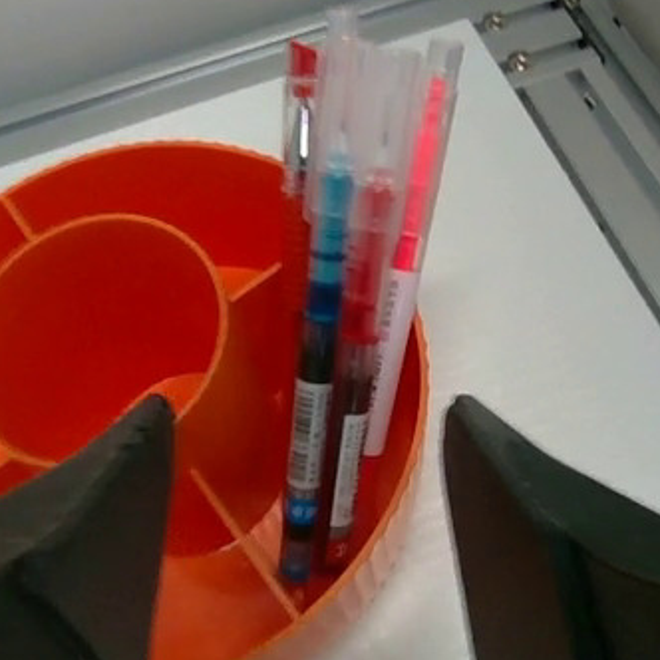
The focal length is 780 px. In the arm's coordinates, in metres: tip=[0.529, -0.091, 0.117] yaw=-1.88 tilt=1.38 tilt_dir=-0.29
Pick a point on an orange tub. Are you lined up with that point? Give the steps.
Orange tub: pixel (118, 279)
Going straight down, the gripper lands at: (334, 491)
Error right in the image ≈ -0.054 m
Error up in the image ≈ 0.053 m
Image right, in the arm's axes = (cos(yaw), sin(yaw)) = (cos(-1.88), sin(-1.88)) = (-0.304, -0.953)
Image up, in the arm's axes = (-sin(yaw), cos(yaw)) = (0.953, -0.304)
Move = error right * image right + error up * image up = -0.054 * (-0.304, -0.953) + 0.053 * (0.953, -0.304) = (0.067, 0.035) m
Target = tip + move = (0.529, -0.091) + (0.067, 0.035) = (0.596, -0.056) m
Length of the move = sqrt(0.067^2 + 0.035^2) = 0.076 m
Lined up (within 0.02 m)? 0.076 >= 0.02, so no
